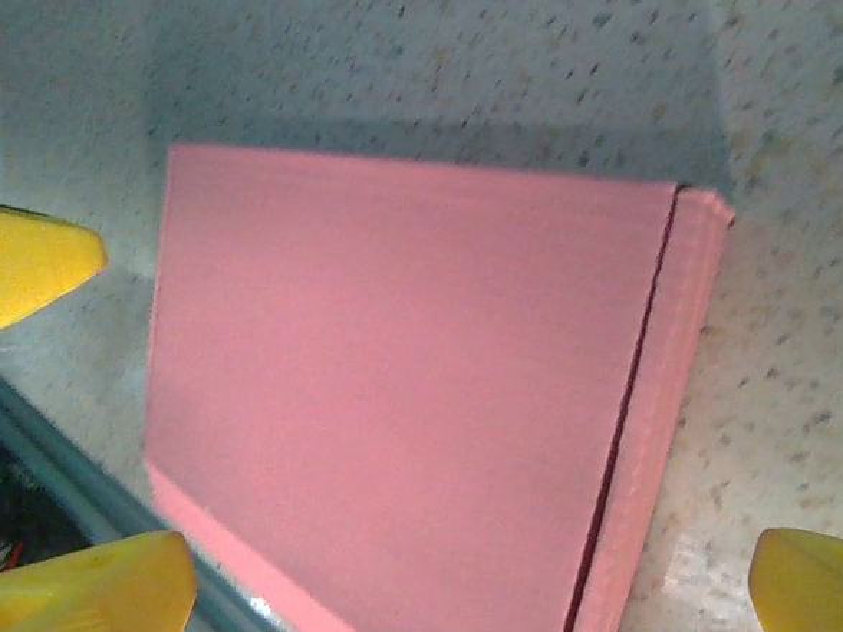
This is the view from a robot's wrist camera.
> How far must the end effector move forward until its tips are level with the box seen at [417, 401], in centimeters?
about 5.5 cm
> The box, relative to the gripper: left side or right side?
left
